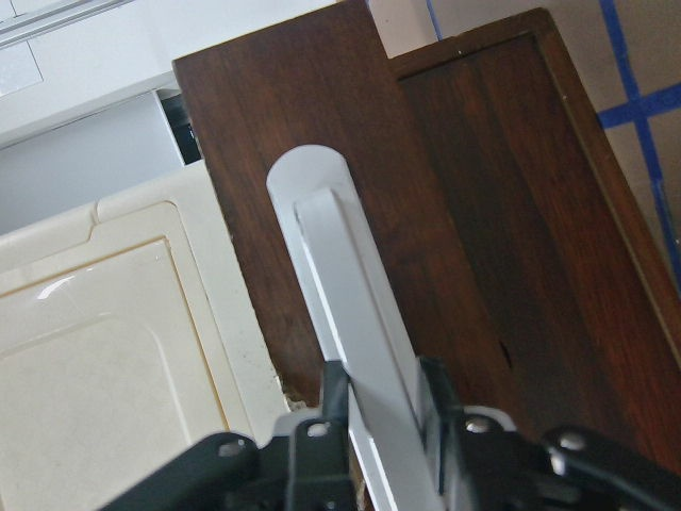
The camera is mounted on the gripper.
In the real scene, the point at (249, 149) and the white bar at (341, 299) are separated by 2.8 inches, point to point.
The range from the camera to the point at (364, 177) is 7.1 inches.
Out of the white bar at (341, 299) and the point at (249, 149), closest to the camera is the white bar at (341, 299).
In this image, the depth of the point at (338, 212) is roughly 5.9 inches.
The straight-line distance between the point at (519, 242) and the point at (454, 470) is 7.0 inches.
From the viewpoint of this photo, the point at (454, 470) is 4.1 inches away.
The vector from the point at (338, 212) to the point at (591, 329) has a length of 6.8 inches.
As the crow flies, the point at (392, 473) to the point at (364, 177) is 3.9 inches.
